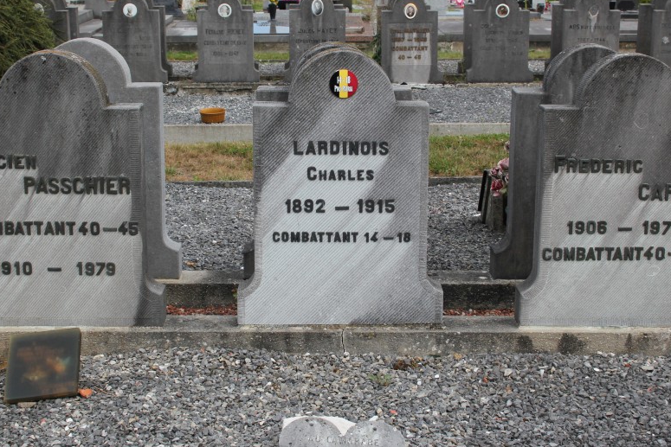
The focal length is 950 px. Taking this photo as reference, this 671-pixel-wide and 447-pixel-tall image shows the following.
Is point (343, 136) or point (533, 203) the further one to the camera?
point (533, 203)

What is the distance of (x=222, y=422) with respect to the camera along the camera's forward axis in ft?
14.5

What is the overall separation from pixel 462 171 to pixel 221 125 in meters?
3.24

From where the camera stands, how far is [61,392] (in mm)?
4610

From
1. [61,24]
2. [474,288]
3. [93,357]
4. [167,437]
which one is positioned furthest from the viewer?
[61,24]

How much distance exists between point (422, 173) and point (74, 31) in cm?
1332

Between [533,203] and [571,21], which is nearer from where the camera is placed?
[533,203]

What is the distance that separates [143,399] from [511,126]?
10.7 feet

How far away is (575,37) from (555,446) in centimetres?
1327

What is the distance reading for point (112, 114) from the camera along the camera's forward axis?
5.00 metres

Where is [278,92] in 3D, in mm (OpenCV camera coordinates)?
(-338, -773, 5601)

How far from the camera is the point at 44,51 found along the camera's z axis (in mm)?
5009

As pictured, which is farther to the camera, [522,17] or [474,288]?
[522,17]

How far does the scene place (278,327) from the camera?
524 cm

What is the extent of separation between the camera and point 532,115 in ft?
21.1

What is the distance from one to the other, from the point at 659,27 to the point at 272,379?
13.5 m

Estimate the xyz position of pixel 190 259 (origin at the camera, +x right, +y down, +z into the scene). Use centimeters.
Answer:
(-107, 27, 704)

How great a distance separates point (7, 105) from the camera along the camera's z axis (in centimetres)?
499

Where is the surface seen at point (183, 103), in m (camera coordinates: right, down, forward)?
(-2.39, -1.90, 14.94)

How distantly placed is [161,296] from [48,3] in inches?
488

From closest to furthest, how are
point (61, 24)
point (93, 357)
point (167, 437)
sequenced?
1. point (167, 437)
2. point (93, 357)
3. point (61, 24)

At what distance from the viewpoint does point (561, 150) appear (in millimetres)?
5068

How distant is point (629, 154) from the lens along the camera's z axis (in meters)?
5.09
